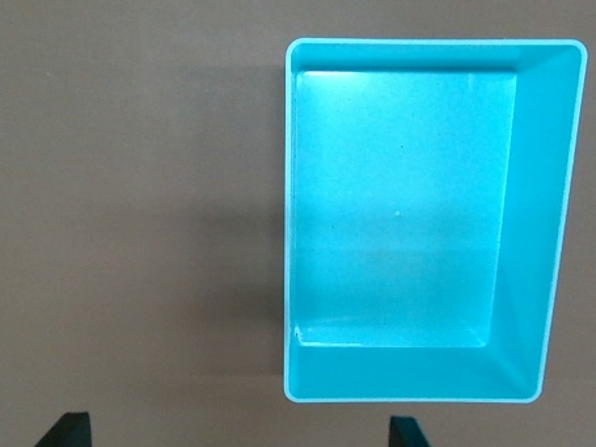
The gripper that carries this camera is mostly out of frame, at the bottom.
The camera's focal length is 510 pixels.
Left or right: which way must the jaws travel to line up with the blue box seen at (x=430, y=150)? Right, no doubt.
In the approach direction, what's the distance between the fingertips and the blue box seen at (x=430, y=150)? Approximately 0.365 meters.
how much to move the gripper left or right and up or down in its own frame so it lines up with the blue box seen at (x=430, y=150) Shift 0.169 meters right and 0.114 meters up.
